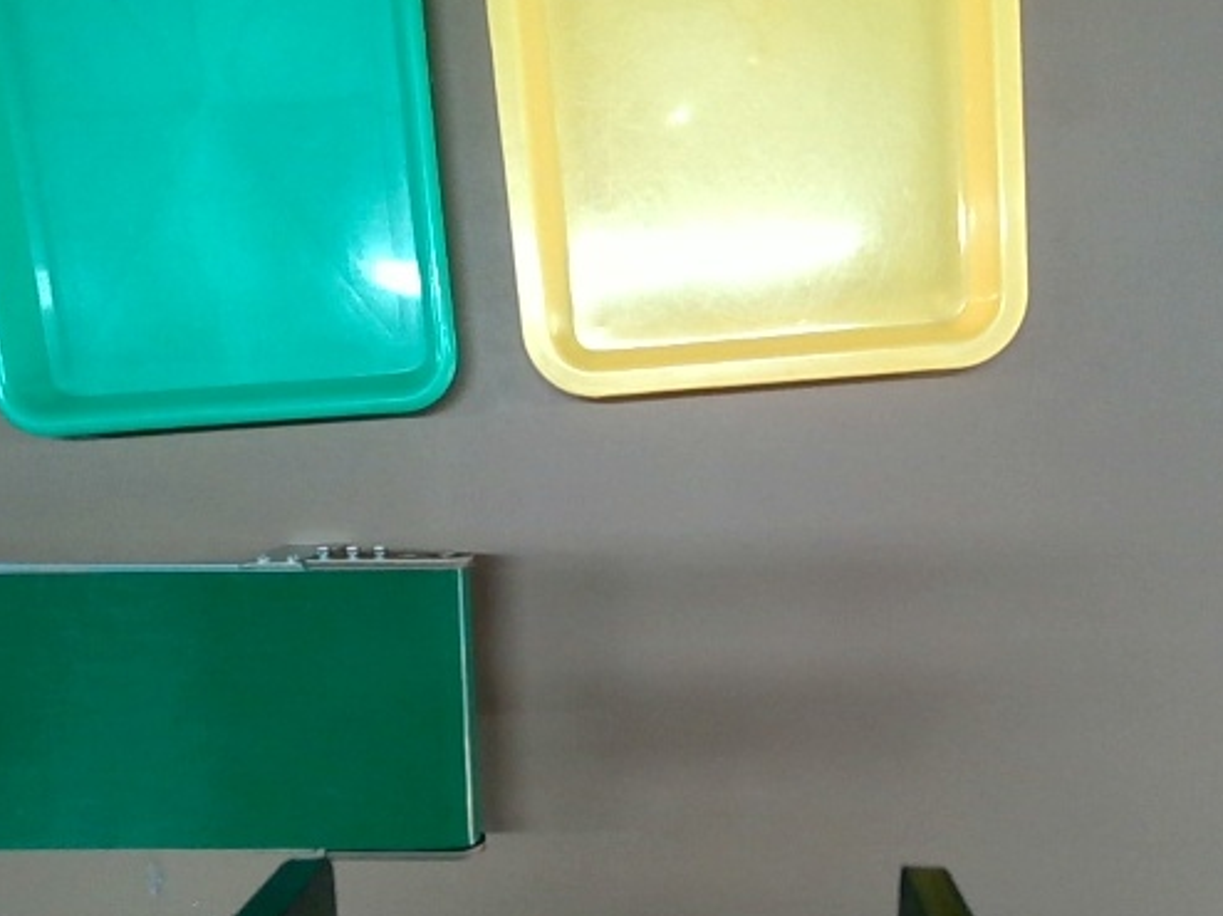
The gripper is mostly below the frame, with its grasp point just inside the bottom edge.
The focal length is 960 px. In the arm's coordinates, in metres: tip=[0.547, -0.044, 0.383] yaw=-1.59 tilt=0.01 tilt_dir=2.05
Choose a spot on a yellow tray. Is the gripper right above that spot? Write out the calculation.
Yellow tray: pixel (763, 139)
Spot straight below the gripper: (670, 564)
Gap right in the image ≈ 0.054 m
Gap up in the image ≈ 0.230 m
Image right, in the arm's axes = (cos(yaw), sin(yaw)) = (cos(-1.59), sin(-1.59)) = (-0.019, -1.000)
Image up, in the arm's axes = (-sin(yaw), cos(yaw)) = (1.000, -0.019)
Move = gap right * image right + gap up * image up = 0.054 * (-0.019, -1.000) + 0.230 * (1.000, -0.019) = (0.229, -0.058) m
Goal = tip + move = (0.547, -0.044) + (0.229, -0.058) = (0.776, -0.102) m
Distance to move = sqrt(0.229^2 + (-0.058)^2) = 0.236 m
Lined up (within 0.02 m)? 0.236 >= 0.02, so no
